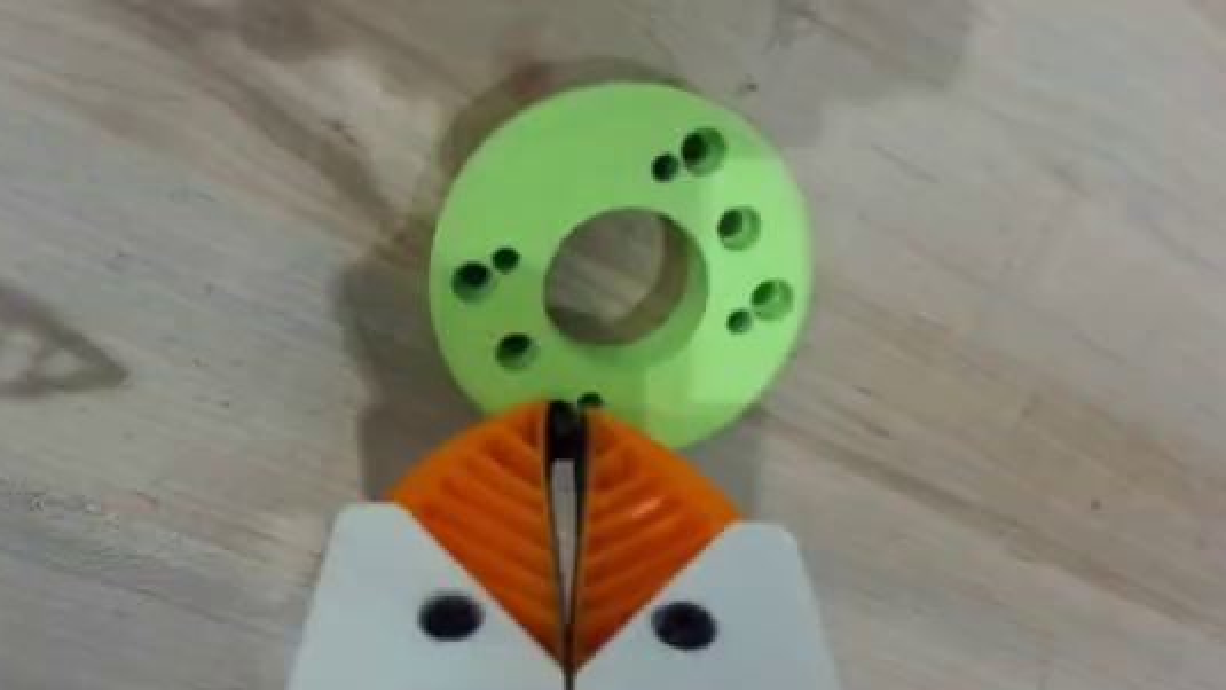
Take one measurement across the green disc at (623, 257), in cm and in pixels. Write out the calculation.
Actual size ~ 8.6 cm
Endpoints: (440, 221), (807, 293)
Size in pixels = sqrt((807 - 440)**2 + (293 - 221)**2) = 374 px
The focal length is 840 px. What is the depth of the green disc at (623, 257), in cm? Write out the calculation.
Depth = focal length * actual size / size in pixels = 840 * 8.6 / 374 = 19.3 cm
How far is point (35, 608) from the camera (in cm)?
22.4
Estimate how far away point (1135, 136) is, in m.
0.209
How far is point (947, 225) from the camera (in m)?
0.212
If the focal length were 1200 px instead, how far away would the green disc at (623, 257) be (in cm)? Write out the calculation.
Depth = focal length * actual size / size in pixels = 1200 * 8.6 / 374 = 27.6 cm
